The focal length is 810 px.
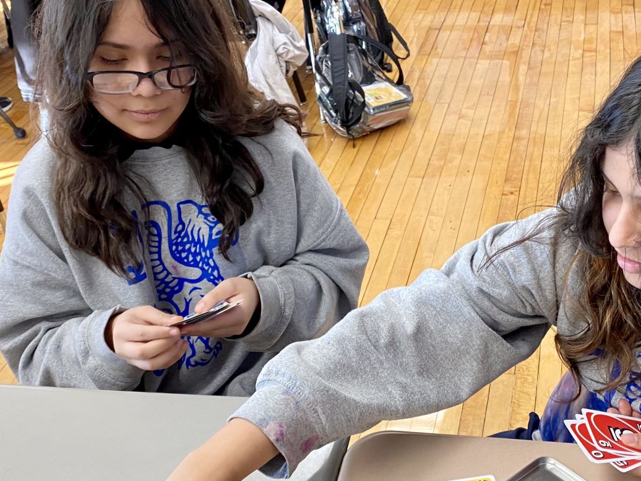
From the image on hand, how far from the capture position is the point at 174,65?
120cm

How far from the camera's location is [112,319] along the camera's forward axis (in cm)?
121

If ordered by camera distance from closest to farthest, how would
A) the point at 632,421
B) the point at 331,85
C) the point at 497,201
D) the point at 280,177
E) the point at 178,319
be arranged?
1. the point at 632,421
2. the point at 178,319
3. the point at 280,177
4. the point at 497,201
5. the point at 331,85

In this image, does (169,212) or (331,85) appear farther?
(331,85)

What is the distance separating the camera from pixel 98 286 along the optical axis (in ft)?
4.27

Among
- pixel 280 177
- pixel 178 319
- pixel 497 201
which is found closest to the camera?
pixel 178 319

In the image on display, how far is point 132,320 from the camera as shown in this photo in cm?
117

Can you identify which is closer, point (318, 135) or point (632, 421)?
point (632, 421)

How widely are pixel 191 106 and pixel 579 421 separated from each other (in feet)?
2.57

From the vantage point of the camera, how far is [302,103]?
3.63 meters

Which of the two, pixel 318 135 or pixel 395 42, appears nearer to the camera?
pixel 318 135

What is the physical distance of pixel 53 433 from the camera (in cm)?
102

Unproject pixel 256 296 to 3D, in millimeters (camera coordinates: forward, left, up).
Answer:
(1249, 97, -86)

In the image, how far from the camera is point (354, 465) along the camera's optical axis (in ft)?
2.91

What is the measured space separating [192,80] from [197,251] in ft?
0.89

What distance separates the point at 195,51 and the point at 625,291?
70 cm

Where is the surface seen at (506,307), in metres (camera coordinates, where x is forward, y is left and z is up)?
(0.96, -0.22, -0.08)

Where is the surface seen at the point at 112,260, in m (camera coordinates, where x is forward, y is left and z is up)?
(1.26, 0.31, -0.03)

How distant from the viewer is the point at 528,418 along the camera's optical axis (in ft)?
6.47

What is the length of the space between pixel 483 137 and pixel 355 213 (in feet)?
2.46

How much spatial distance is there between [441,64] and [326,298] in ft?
9.38

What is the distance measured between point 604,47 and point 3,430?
3622 mm

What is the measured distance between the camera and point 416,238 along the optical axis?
2.69 meters
